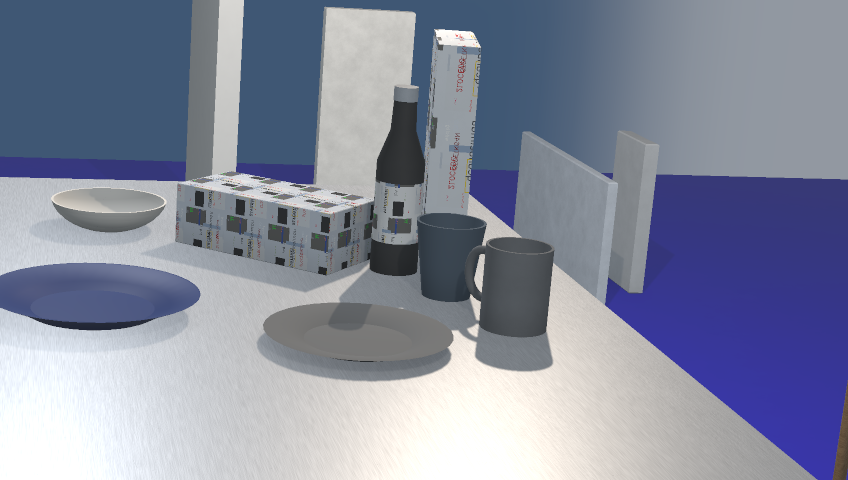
Question: From this vantage point, how far off is the plate at column 358, row 332 in metres?
Answer: 1.58

Question: From this vantage point, how far off is the surface at column 749, row 318 in metres?
Answer: 4.61

Question: From this vantage point, how far off is the bottle at column 398, row 191 in metres?
Answer: 1.80

